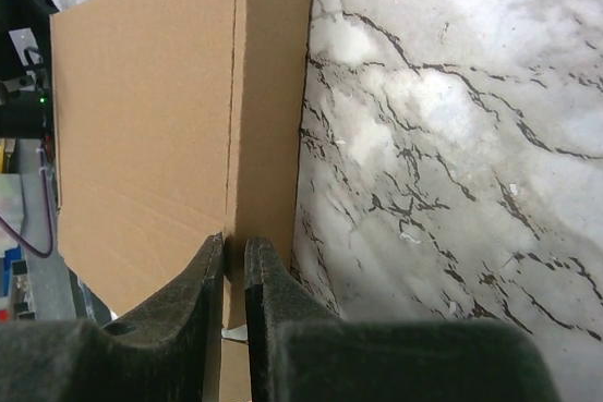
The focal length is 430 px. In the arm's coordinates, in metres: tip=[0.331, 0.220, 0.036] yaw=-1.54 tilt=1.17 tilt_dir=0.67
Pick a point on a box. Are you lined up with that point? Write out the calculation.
Box: pixel (180, 65)
Where the gripper would land, going straight down: (292, 236)
Offset right in the picture ≈ -0.026 m
Offset up in the picture ≈ 0.065 m
Picture right, in the arm's axes = (cos(yaw), sin(yaw)) = (cos(-1.54), sin(-1.54)) = (0.031, -1.000)
Picture up, in the arm's axes = (-sin(yaw), cos(yaw)) = (1.000, 0.031)
Move = offset right × picture right + offset up × picture up = -0.026 × (0.031, -1.000) + 0.065 × (1.000, 0.031) = (0.064, 0.028) m
Target = tip + move = (0.331, 0.220) + (0.064, 0.028) = (0.395, 0.248) m
Length of the move = √(0.064² + 0.028²) = 0.070 m
Lined up (within 0.02 m)? 0.070 ≥ 0.02, so no
